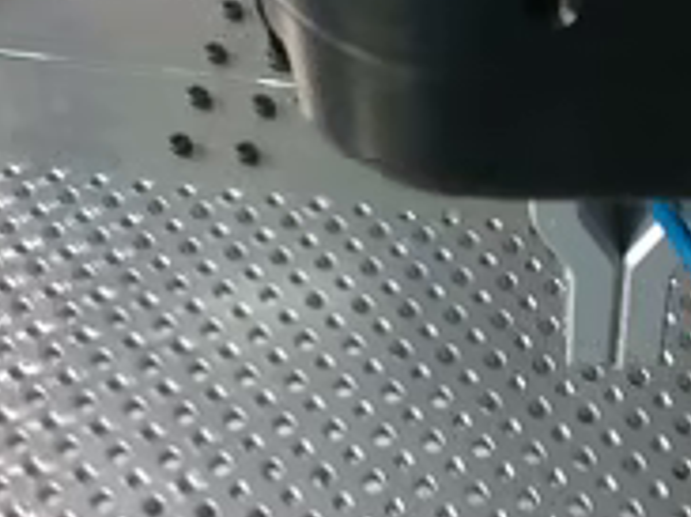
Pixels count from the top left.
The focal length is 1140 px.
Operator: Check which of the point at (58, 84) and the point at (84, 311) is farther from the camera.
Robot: the point at (58, 84)
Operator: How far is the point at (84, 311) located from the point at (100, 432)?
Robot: approximately 5.6 cm
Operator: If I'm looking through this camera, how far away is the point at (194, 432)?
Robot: approximately 46.7 cm
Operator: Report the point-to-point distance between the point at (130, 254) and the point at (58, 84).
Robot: approximately 11.1 cm
